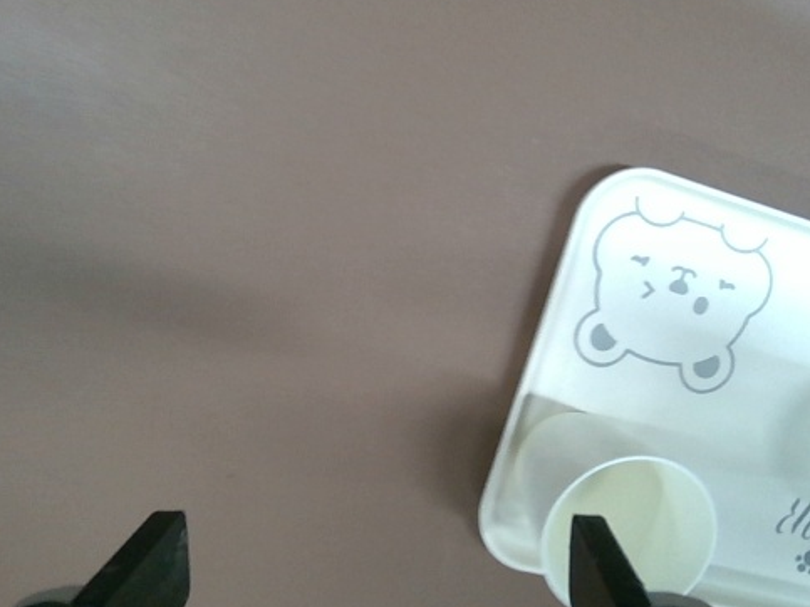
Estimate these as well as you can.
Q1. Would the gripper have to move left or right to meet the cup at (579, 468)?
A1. right

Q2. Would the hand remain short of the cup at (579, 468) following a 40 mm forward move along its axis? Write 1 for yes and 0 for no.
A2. 1

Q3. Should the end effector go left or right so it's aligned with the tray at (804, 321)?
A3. right

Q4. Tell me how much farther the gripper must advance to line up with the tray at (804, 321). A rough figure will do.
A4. 193 mm

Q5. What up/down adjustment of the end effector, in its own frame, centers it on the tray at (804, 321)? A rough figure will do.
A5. up 36 mm

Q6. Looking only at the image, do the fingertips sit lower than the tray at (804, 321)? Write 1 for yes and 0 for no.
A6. 1

